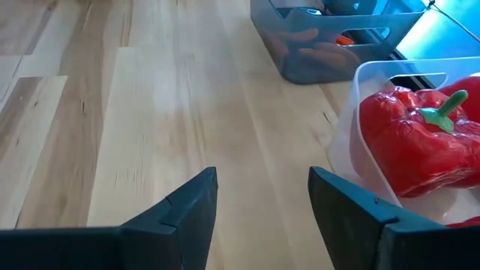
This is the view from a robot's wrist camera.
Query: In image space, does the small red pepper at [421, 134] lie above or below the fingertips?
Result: In the photo, the small red pepper at [421, 134] is above the fingertips.
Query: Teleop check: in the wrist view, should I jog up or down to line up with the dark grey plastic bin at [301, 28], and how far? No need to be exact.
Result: Shift 70 mm up to line up.
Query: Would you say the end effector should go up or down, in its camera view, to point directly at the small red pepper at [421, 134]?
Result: Up in the wrist-cam view.
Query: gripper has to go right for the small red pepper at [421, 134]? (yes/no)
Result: Yes.
